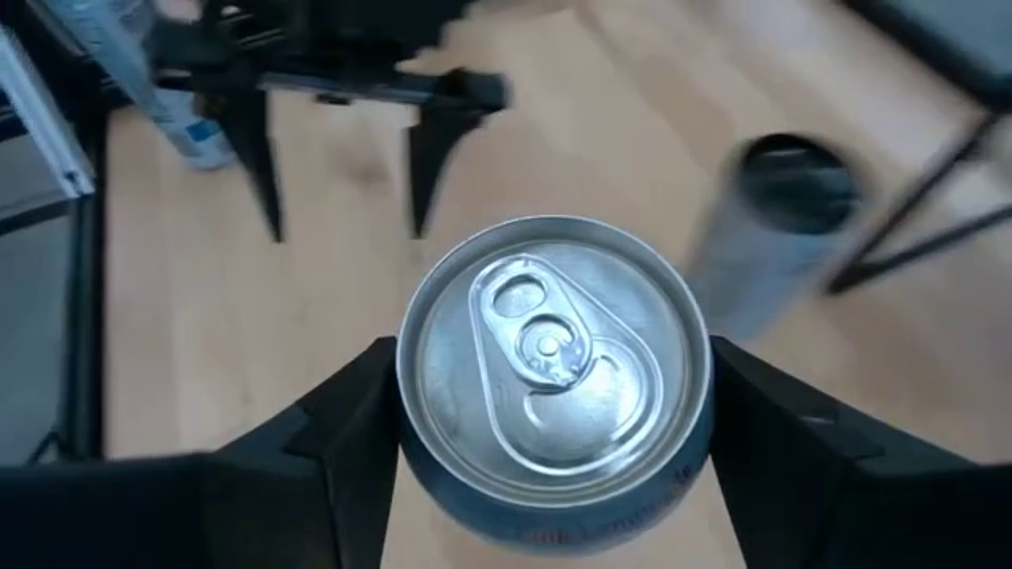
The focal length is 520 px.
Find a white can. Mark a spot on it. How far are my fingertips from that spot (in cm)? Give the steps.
Where the fingertips would meet: at (552, 368), depth ≈ 10.9 cm
White can: at (788, 203), depth ≈ 20.9 cm
Forward = object depth − fingertip depth = 20.9 − 10.9 = 10.0 cm
Right of the fingertips ≈ 10.6 cm
Down from the fingertips ≈ -5.0 cm
Distance = √(forward² + right² + down²) = √(10.0² + 10.6² + (-5.0)²) = 15.4 cm
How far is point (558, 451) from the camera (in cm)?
8.5
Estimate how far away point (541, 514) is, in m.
0.081
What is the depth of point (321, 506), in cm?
6.1
